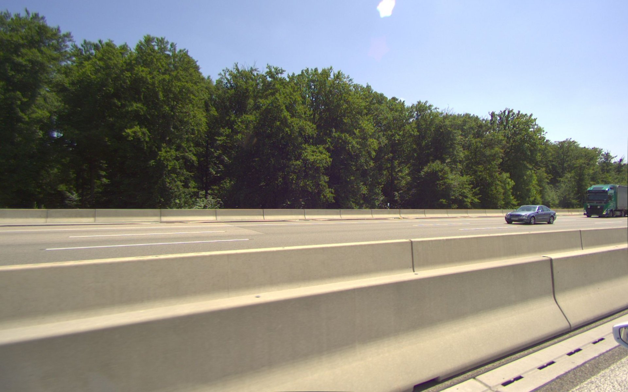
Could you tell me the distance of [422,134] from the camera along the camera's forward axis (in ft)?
230

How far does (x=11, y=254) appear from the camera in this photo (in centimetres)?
814

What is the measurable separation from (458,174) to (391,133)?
56.6 ft

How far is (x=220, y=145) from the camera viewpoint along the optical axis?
164 ft

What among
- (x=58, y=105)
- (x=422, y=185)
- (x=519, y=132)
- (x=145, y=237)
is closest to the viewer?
(x=145, y=237)

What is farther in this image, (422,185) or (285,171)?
(422,185)

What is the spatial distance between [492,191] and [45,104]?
245 ft

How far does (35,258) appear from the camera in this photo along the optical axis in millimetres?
7737

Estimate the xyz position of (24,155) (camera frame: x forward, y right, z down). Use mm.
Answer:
(35296, -32052, -4462)

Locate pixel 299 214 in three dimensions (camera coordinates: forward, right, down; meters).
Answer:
(25.97, -1.36, 1.26)

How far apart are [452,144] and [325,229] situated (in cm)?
6241

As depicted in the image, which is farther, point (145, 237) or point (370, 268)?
point (145, 237)

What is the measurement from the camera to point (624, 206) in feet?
141

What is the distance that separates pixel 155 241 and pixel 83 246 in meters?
2.09

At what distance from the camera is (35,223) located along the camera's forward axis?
56.4ft

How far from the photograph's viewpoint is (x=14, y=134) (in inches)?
1395

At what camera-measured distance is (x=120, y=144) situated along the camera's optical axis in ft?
125

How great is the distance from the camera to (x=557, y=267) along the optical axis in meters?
4.09

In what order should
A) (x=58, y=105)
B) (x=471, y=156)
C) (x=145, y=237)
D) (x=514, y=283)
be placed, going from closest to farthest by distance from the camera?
1. (x=514, y=283)
2. (x=145, y=237)
3. (x=58, y=105)
4. (x=471, y=156)

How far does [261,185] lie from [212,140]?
1063cm

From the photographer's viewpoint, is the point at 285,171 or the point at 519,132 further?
the point at 519,132

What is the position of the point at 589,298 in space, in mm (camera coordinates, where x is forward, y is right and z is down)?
(4349, 3686, 1303)

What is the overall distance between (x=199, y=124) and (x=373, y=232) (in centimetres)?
3466
